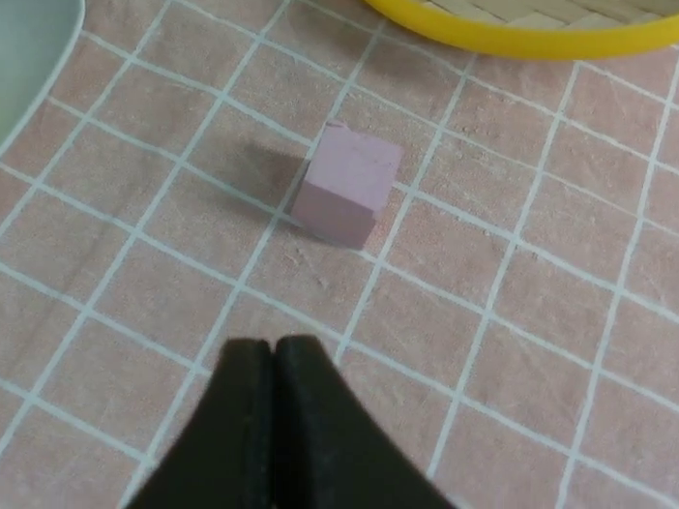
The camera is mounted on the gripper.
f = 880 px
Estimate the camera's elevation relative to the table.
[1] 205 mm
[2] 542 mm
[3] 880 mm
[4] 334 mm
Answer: [4] 334 mm
